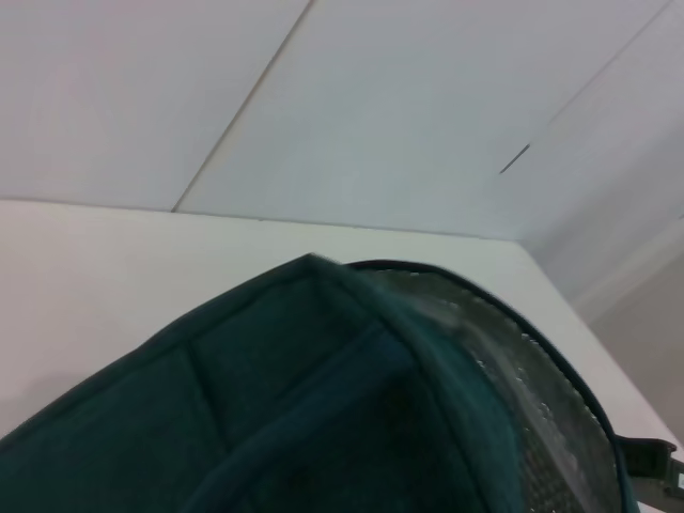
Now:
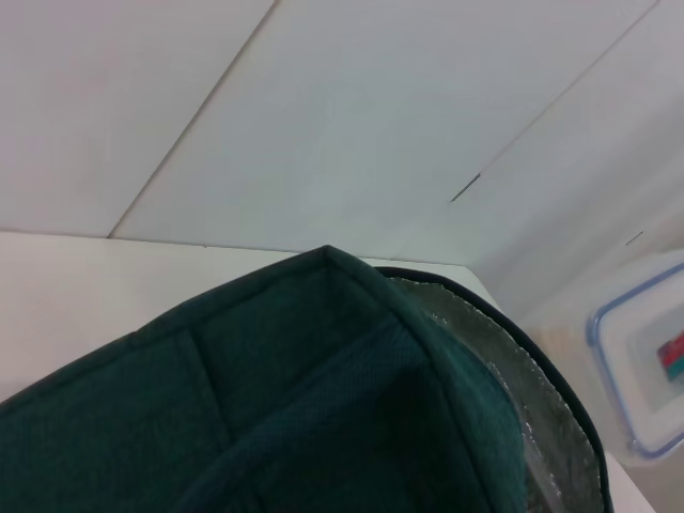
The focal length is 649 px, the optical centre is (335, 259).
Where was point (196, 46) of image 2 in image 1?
[252, 23]
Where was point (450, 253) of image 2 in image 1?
[500, 226]
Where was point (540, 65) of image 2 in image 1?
[588, 30]
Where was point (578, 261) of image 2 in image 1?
[633, 234]
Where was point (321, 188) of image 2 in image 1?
[371, 161]
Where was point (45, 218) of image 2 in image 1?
[117, 193]
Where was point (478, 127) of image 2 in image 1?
[526, 96]
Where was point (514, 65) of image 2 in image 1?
[562, 31]
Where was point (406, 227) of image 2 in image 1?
[456, 199]
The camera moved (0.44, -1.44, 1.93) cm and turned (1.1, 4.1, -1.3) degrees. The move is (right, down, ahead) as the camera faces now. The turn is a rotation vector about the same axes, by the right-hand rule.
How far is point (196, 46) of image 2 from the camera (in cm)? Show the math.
In image 1: (252, 23)
Lens distortion: small
Without the rotation = (252, 23) rotated by (-1.1, -4.1, 1.3) degrees = (210, 32)
Disparity in x = 210 - 196 = 14 px
Pixels from centre = 210 - 335 = -125 px
Depth = (focal length · move right - pixels from centre · move ahead) / disparity = (649 · 0.44 - (-125) · 1.93) / 14 = (285.56 - (-241.25)) / 14 = 526.81 / 14 = 37.6 cm
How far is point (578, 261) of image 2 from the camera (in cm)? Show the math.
In image 1: (633, 234)
Lens distortion: small
Without the rotation = (633, 234) rotated by (-1.1, -4.1, 1.3) degrees = (579, 253)
Disparity in y = 253 - 261 = -8 px, too small to triangulate
Depth ≈ 124.7 cm
